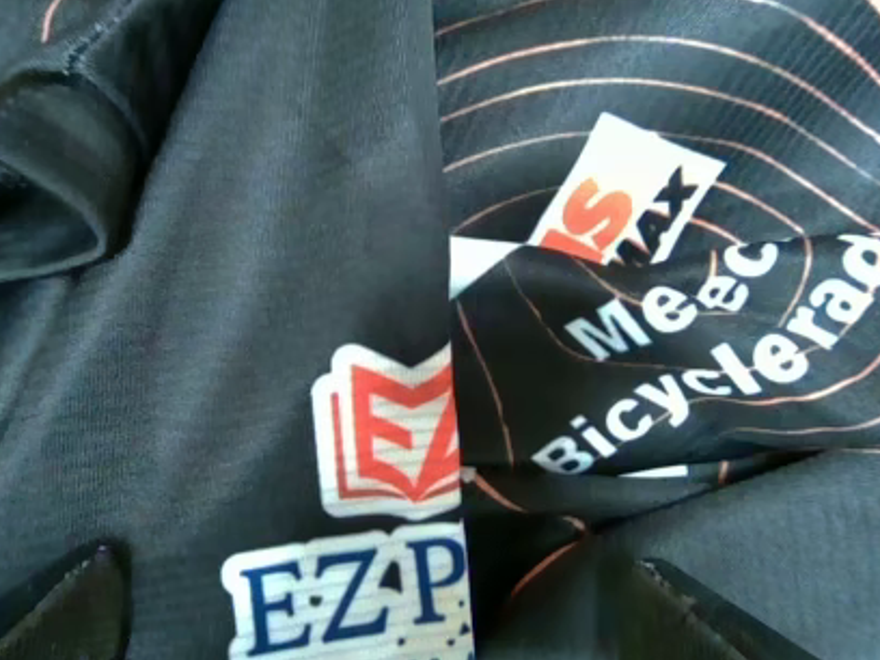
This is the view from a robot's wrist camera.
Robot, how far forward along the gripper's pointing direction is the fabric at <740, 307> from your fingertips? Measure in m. Measured along the approach axis, the fingertips are short of the fabric at <740, 307> by 0.023 m.
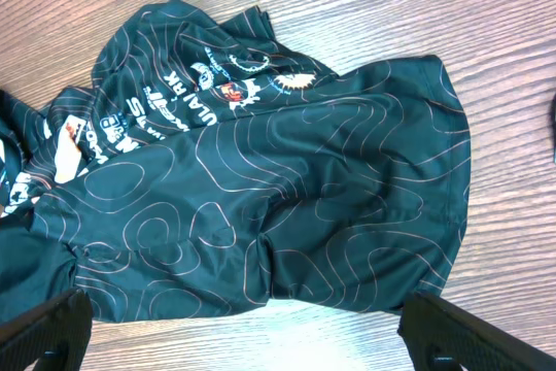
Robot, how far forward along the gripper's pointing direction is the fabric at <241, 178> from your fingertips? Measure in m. Measured along the approach axis, the fingertips are short of the fabric at <241, 178> by 0.232 m.
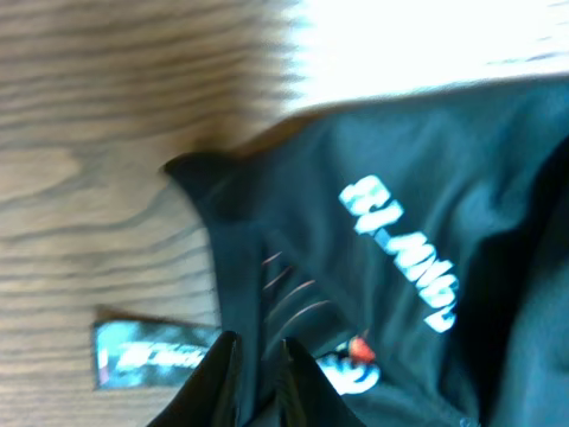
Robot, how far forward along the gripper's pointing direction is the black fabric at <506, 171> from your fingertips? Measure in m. Measured along the approach axis, the fingertips are short of the black fabric at <506, 171> by 0.037 m.
